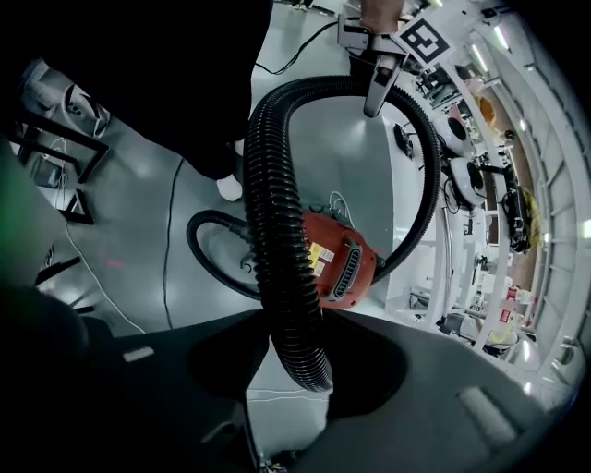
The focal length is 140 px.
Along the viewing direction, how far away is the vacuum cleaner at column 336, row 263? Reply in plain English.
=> Roughly 296 mm from the viewpoint.
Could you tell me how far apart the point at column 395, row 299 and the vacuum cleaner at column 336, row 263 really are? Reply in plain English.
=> 1326 mm
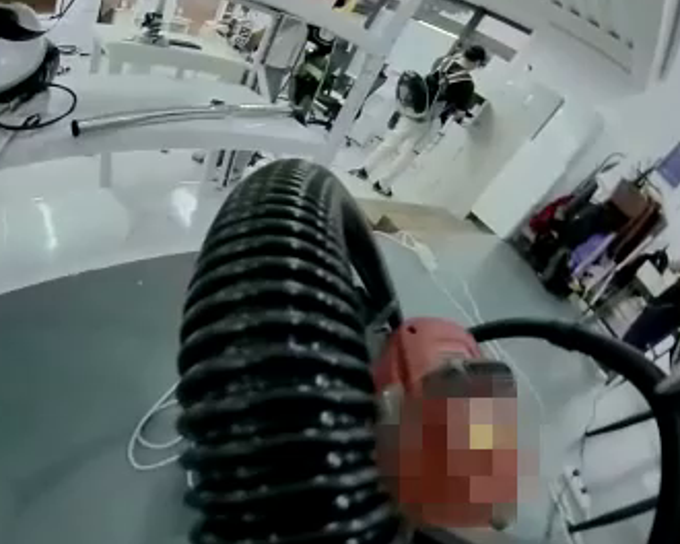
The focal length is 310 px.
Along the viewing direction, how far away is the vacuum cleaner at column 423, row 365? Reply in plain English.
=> Roughly 326 mm from the viewpoint.
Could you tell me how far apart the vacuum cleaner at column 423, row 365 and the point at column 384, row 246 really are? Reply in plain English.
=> 1284 mm
